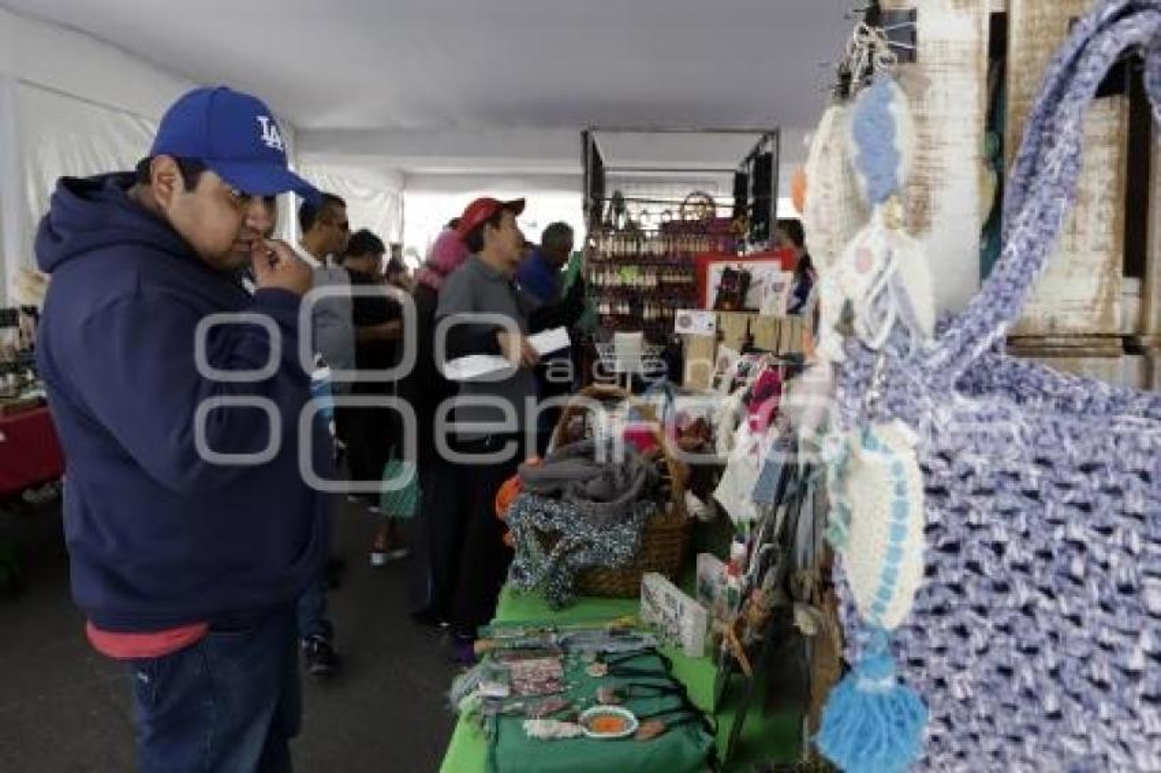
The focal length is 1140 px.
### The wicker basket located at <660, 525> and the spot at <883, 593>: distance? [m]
1.32

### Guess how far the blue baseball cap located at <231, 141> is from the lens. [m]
1.98

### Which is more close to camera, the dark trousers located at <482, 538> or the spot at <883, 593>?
spot at <883, 593>

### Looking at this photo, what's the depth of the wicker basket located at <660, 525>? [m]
2.50

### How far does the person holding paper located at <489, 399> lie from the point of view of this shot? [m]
3.53

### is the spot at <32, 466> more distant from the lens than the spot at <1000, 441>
yes

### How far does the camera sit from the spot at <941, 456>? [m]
1.19

